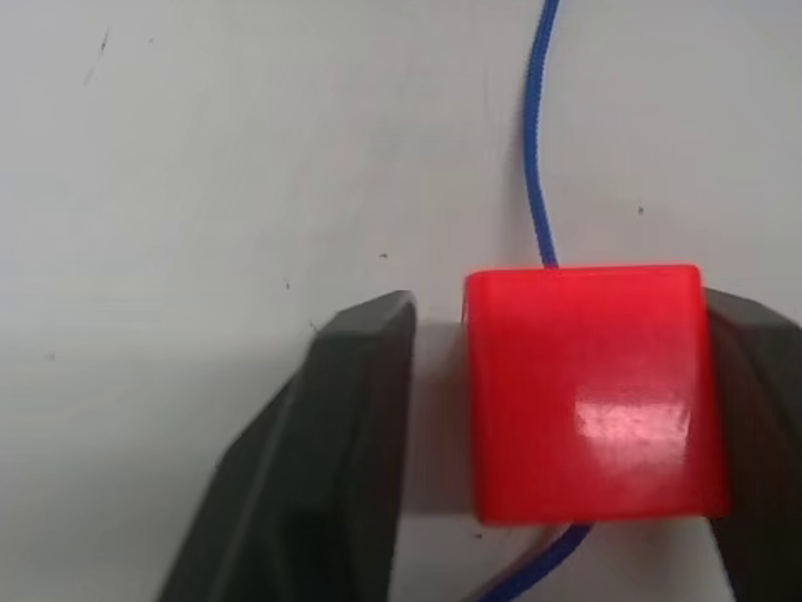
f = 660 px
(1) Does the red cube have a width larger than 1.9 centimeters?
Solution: yep
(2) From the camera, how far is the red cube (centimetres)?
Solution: The distance from the camera to the red cube comes out to 7.9 centimeters.
